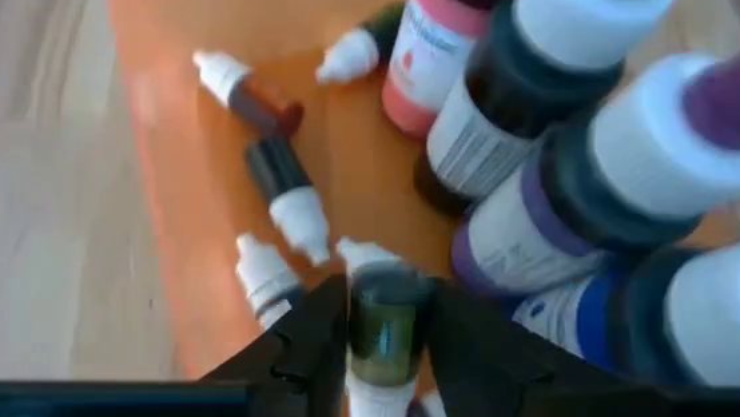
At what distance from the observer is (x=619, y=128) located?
0.271 ft

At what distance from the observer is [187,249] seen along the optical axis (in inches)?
5.97

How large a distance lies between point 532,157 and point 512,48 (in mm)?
26

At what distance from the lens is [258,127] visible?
0.528 feet

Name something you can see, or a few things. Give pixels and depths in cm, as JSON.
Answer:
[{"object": "dark-bodied bottle", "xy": [382, 329], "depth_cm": 9.3}]

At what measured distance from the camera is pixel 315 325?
0.07 meters

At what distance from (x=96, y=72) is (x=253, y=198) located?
0.09 meters

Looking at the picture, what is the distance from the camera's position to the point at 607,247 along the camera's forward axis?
0.09 m

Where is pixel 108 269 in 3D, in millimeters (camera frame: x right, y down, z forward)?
(-91, 21, 145)

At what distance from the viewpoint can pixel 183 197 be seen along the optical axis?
159 mm

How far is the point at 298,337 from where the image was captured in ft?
0.23

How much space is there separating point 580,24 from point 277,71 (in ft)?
0.42

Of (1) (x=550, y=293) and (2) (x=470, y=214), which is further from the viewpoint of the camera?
(2) (x=470, y=214)

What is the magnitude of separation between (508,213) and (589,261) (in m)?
0.02

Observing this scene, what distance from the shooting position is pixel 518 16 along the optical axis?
0.10m

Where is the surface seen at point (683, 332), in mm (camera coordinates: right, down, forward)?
(54, 21, 75)

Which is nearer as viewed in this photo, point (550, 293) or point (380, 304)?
point (380, 304)

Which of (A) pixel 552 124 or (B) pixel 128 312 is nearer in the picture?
(A) pixel 552 124
